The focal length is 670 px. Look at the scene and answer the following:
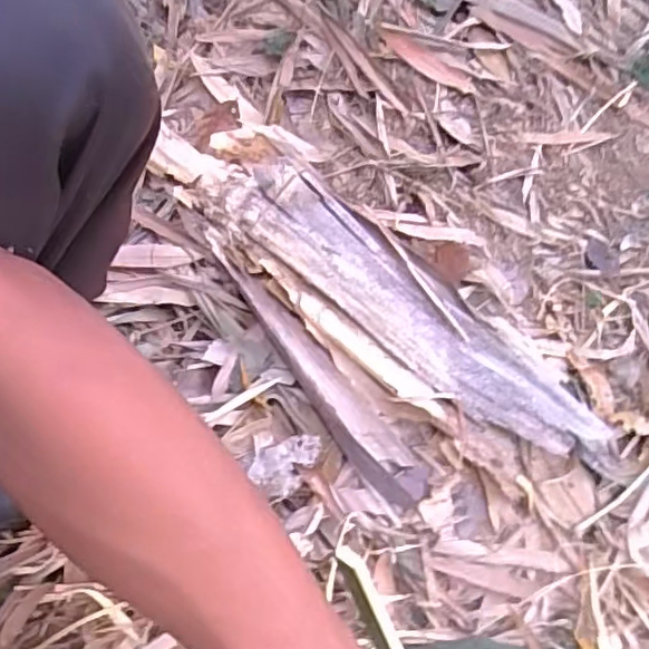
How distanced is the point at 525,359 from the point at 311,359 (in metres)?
0.22

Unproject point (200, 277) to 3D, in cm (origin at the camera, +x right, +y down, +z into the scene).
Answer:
(-12.8, -4.9, 69.1)

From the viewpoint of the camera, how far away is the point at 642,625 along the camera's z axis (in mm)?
660

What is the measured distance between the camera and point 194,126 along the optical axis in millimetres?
773

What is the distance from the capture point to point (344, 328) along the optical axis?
26.89 inches

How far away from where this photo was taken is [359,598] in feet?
1.20

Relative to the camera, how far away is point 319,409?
0.63 metres

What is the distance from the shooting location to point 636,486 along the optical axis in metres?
0.72

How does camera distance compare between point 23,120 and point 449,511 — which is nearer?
point 23,120

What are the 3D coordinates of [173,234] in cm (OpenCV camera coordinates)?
(-15.7, -9.3, 70.0)

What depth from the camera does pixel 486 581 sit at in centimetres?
64.4

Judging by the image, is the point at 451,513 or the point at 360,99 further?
the point at 360,99

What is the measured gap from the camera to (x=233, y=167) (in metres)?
0.73

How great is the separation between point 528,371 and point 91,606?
1.475ft

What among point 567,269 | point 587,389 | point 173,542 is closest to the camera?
point 173,542

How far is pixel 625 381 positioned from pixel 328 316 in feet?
1.23

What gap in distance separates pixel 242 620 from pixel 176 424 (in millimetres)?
82

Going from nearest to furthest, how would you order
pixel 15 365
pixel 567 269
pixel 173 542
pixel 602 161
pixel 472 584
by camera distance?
pixel 15 365 < pixel 173 542 < pixel 472 584 < pixel 567 269 < pixel 602 161

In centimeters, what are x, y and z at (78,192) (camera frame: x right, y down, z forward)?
(-10.4, -5.6, 28.6)

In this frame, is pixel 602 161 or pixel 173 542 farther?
pixel 602 161

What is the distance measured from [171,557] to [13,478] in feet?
0.22

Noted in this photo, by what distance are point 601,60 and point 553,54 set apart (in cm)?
7.5

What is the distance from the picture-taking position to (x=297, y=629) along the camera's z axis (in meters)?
0.28
